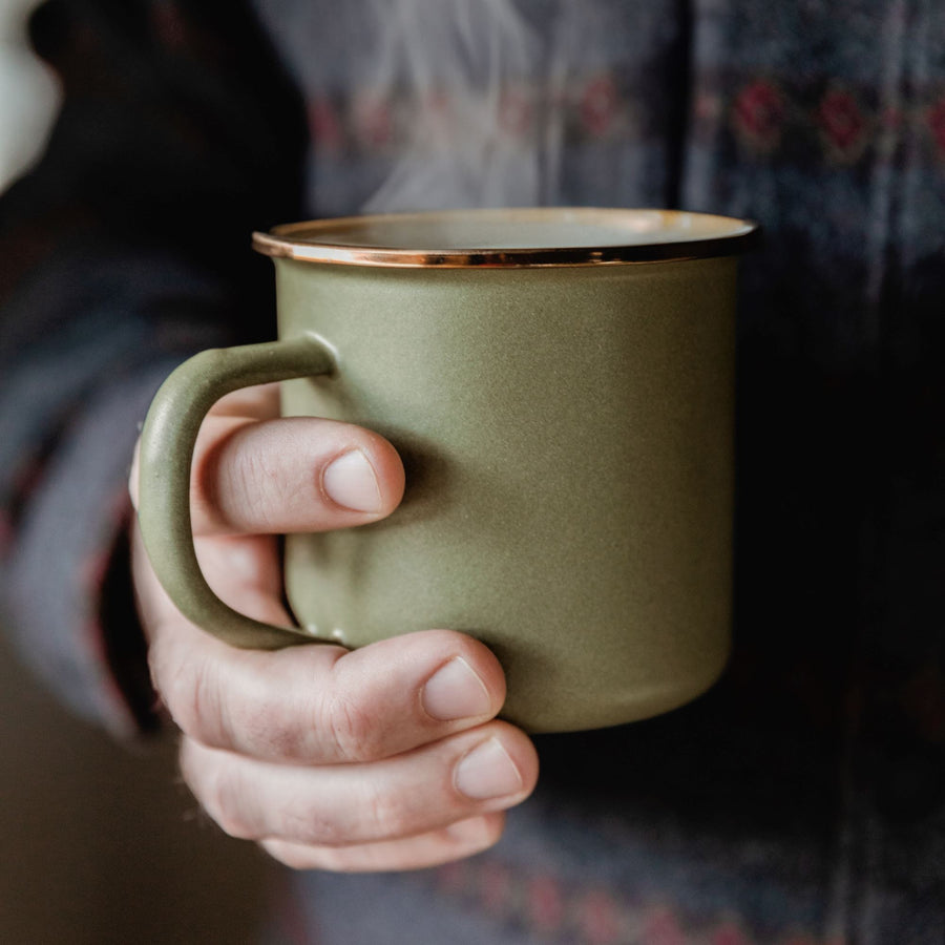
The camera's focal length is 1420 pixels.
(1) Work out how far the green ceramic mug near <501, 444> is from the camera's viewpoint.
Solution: Roughly 252 millimetres
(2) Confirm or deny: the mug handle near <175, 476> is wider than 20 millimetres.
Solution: Yes
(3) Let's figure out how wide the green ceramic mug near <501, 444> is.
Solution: Roughly 101 millimetres
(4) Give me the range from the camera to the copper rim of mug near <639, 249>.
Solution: Roughly 246 millimetres
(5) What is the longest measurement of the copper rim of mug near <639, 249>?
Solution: Roughly 92 millimetres
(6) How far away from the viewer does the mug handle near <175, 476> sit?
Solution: Roughly 249 millimetres
